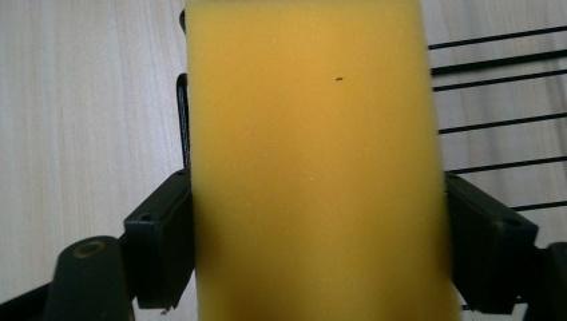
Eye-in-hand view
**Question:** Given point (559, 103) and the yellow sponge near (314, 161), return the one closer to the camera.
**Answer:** The yellow sponge near (314, 161)

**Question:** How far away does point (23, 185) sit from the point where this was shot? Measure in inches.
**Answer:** Approx. 6.4 in

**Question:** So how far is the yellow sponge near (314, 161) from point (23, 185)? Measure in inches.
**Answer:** Approx. 7.1 in

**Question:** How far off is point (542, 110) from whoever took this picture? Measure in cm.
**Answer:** Approx. 15.0 cm

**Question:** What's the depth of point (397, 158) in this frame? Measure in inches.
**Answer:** Approx. 2.8 in

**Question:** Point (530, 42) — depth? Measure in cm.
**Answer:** Approx. 15.2 cm

